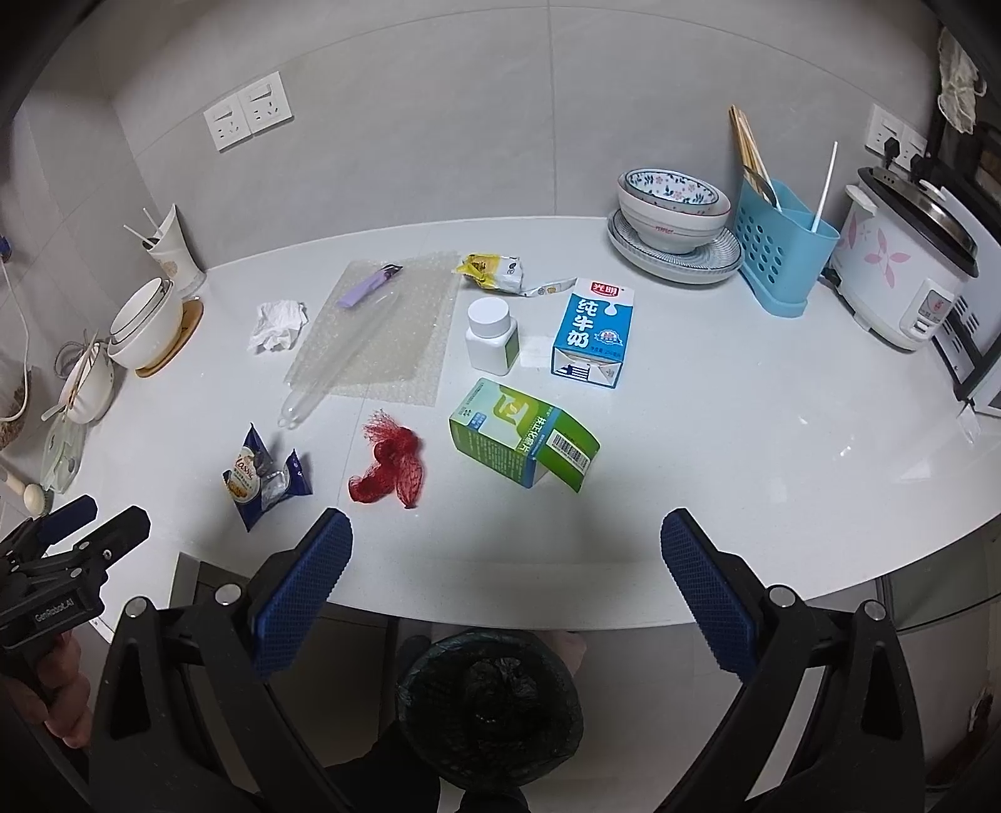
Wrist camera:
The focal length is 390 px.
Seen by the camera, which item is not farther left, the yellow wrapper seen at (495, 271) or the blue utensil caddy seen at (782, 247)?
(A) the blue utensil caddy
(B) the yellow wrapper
(A) the blue utensil caddy
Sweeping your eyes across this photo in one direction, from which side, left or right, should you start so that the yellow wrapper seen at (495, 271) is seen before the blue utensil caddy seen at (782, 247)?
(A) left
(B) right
(A) left
